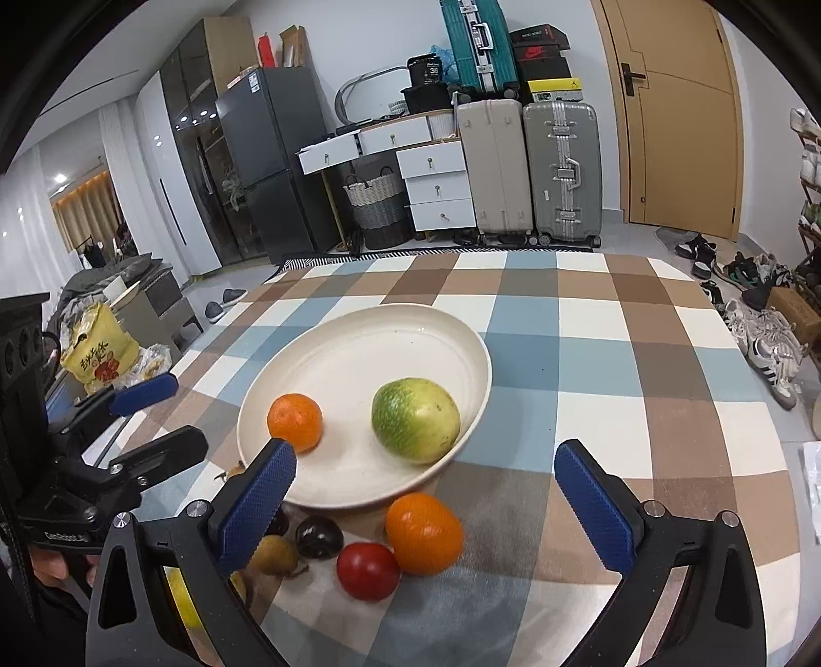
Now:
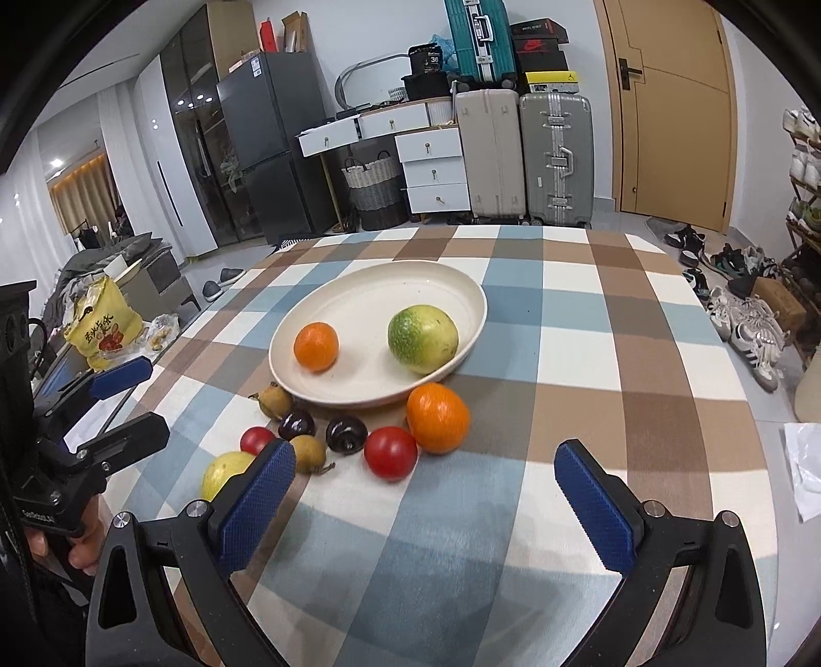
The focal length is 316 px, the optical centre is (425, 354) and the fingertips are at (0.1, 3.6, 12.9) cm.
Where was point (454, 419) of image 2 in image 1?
[444, 545]
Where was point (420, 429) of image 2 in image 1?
[401, 553]
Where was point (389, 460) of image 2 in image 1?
[365, 579]
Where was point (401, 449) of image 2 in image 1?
[379, 570]
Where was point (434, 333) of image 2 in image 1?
[432, 421]
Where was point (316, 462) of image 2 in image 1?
[286, 567]
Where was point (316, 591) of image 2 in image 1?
out of view
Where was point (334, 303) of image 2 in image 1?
[315, 356]
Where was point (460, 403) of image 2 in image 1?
[450, 522]
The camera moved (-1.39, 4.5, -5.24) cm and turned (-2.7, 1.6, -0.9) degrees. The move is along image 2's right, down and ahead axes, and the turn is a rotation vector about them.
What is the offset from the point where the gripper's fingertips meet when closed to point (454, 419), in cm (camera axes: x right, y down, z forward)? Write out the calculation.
Same point in image 1: (444, 545)
Lens distortion: too large to triangulate
Depth by eye ≈ 18.6 cm
Right of the camera = (x − centre x) × depth ÷ focal length = (454 − 425) × 18.6 ÷ 316 = 1.7 cm
Down from the camera = (y − centre y) × depth ÷ focal length = (419 − 354) × 18.6 ÷ 316 = 3.8 cm
Offset = (right, down, depth) − fingertips = (1.7, 3.8, 18.6) − (0.1, 3.6, 12.9) = (1.6, 0.2, 5.7) cm
Would closing now pinch that exact spot? no
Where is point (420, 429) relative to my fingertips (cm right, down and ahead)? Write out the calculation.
Same point in image 1: (401, 553)
Lens distortion: too large to triangulate
Depth by eye ≈ 18.8 cm
Right of the camera = (x − centre x) × depth ÷ focal length = (420 − 425) × 18.8 ÷ 316 = -0.3 cm
Down from the camera = (y − centre y) × depth ÷ focal length = (429 − 354) × 18.8 ÷ 316 = 4.5 cm
Offset = (right, down, depth) − fingertips = (-0.3, 4.5, 18.8) − (0.1, 3.6, 12.9) = (-0.4, 0.9, 5.9) cm
Would closing now pinch that exact spot? no
